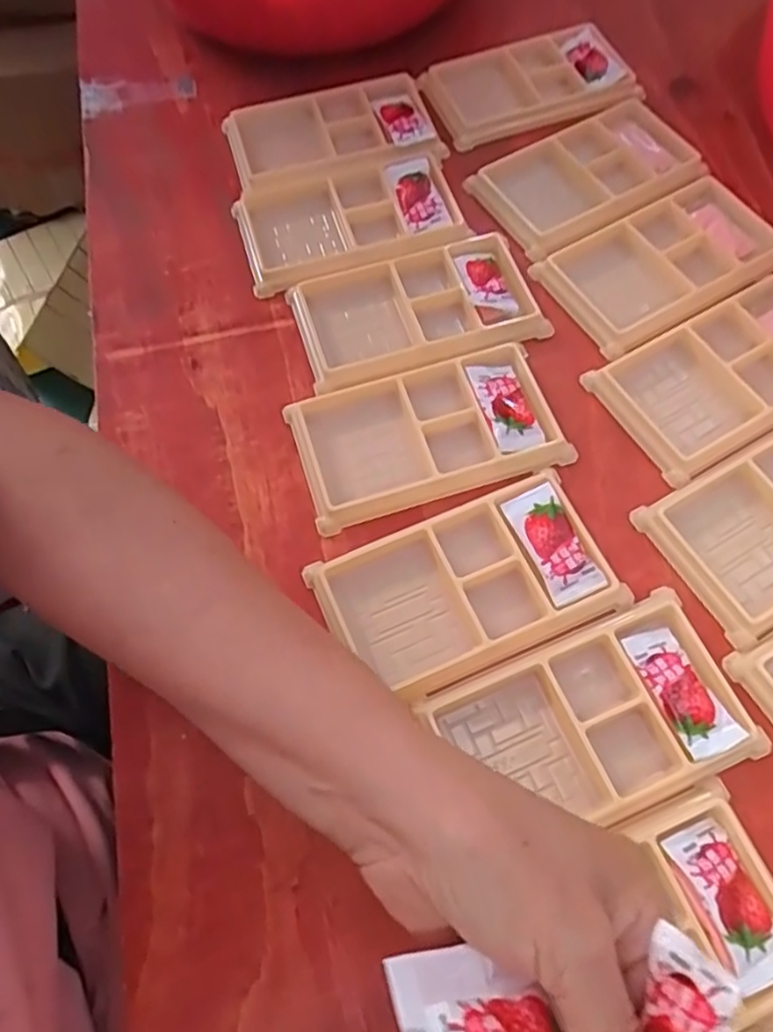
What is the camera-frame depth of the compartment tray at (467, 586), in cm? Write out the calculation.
Edge pixels: (341, 640), (588, 531)
Actual size across the line of sight ~ 12.9 cm
Apparent size = sqrt((588 - 341)**2 + (640 - 531)**2) = 270 px
Focal length ~ 680 px
Depth = focal length * actual size / apparent size = 680 * 12.9 / 270 = 32.5 cm
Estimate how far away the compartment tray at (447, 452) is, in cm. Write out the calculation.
Edge pixels: (305, 472), (545, 399)
Actual size across the line of sight ~ 13.3 cm
Apparent size = sqrt((545 - 305)**2 + (472 - 399)**2) = 251 px
Depth = focal length * actual size / apparent size = 680 * 13.3 / 251 = 36.0 cm
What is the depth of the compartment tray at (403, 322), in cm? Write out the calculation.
Edge pixels: (302, 341), (527, 285)
Actual size across the line of sight ~ 13.4 cm
Apparent size = sqrt((527 - 302)**2 + (341 - 285)**2) = 232 px
Depth = focal length * actual size / apparent size = 680 * 13.4 / 232 = 39.3 cm
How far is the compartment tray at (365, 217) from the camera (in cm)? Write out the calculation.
Edge pixels: (244, 249), (448, 188)
Actual size across the line of sight ~ 13.3 cm
Apparent size = sqrt((448 - 244)**2 + (249 - 188)**2) = 213 px
Depth = focal length * actual size / apparent size = 680 * 13.3 / 213 = 42.5 cm
